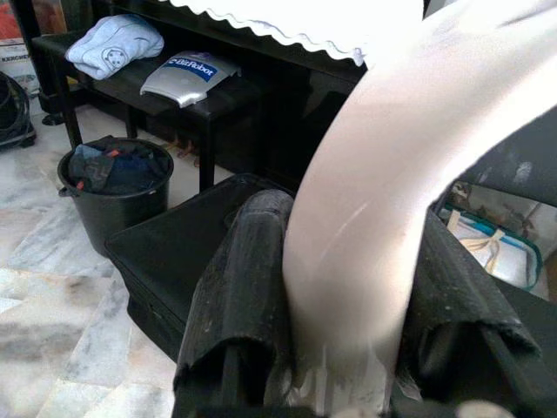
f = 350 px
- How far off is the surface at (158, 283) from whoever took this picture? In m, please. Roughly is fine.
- Roughly 0.72m.
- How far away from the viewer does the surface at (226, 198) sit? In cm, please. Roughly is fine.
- Roughly 96cm.
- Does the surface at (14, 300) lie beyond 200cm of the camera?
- No.
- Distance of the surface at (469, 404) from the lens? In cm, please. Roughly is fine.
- Roughly 6cm.
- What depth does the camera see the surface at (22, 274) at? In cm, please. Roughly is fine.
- Roughly 97cm.
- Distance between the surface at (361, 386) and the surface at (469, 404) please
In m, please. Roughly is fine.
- Roughly 0.02m.
